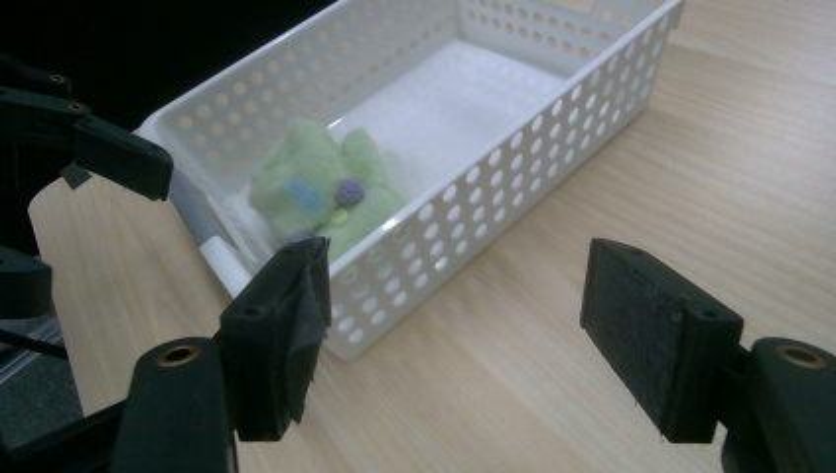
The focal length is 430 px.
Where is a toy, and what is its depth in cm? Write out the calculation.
Location: (324, 194)
Edges: (271, 225), (374, 142)
Size in the image = √((374 − 271)² + (225 − 142)²) = 132 px
True size ≈ 8.4 cm
Distance = focal length × true size ÷ size in the image = 430 × 8.4 ÷ 132 = 27.4 cm
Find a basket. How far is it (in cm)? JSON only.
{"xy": [491, 87], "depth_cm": 35.0}
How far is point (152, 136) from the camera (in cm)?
27.6
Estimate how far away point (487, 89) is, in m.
0.349
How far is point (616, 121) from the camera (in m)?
0.266
